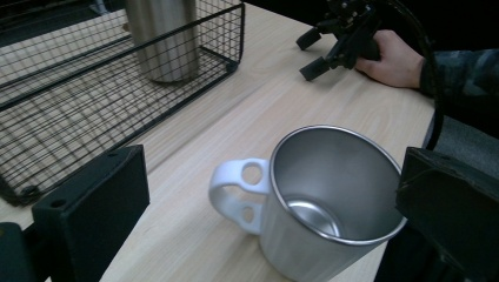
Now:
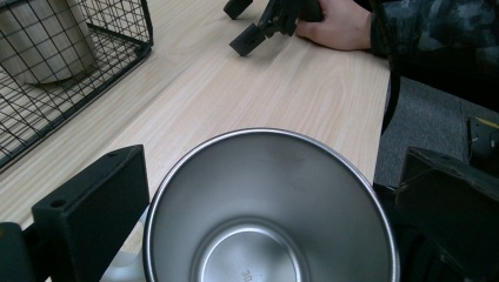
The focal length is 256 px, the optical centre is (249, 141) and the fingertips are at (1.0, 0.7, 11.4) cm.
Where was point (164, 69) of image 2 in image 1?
[246, 83]
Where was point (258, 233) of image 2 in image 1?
[309, 208]
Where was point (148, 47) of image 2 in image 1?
[236, 65]
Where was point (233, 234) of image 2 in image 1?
[292, 205]
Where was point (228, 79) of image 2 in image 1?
[296, 97]
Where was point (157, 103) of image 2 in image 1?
[240, 107]
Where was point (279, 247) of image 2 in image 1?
[324, 220]
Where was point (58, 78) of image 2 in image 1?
[176, 79]
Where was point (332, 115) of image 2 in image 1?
[377, 137]
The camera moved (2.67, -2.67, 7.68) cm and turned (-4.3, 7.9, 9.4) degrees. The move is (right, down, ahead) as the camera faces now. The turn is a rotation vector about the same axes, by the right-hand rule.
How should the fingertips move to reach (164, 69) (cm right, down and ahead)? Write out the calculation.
Same point in image 1: (246, 83)
Lens distortion: small
Without the rotation = (246, 83) rotated by (4.3, -7.9, -9.4) degrees = (199, 66)
Disparity in x = 199 - 164 = 35 px
Pixels from centre = 199 - 249 = -50 px
Depth = (focal length × move right - pixels from centre × move ahead) / disparity = (256 × 2.67 - (-50) × 7.68) / 35 = (683.52 - (-384)) / 35 = 1067.52 / 35 = 30.5 cm
Right of the camera = (x - centre x) × depth / focal length = (164 - 249) × 30.5 / 256 = -10.1 cm
Down from the camera = (y - centre y) × depth / focal length = (69 - 141) × 30.5 / 256 = -8.6 cm
Offset = (right, down, depth) - fingertips = (-10.1, -8.6, 30.5) - (1.0, 0.7, 11.4) = (-11.1, -9.3, 19.1) cm
Is that point where the fingertips would close? no
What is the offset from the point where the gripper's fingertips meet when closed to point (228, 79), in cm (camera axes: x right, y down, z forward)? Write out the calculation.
Same point in image 1: (296, 97)
Lens distortion: small
Without the rotation = (296, 97) rotated by (4.3, -7.9, -9.4) degrees = (251, 73)
Disparity in x = 251 - 228 = 23 px
Pixels from centre = 251 - 249 = 2 px
Depth = (focal length × move right - pixels from centre × move ahead) / disparity = (256 × 2.67 - 2 × 7.68) / 23 = (683.52 - 15.36) / 23 = 668.16 / 23 = 29.1 cm
Right of the camera = (x - centre x) × depth / focal length = (228 - 249) × 29.1 / 256 = -2.4 cm
Down from the camera = (y - centre y) × depth / focal length = (79 - 141) × 29.1 / 256 = -7.0 cm
Offset = (right, down, depth) - fingertips = (-2.4, -7.0, 29.1) - (1.0, 0.7, 11.4) = (-3.4, -7.7, 17.7) cm
Is that point where the fingertips would close? no
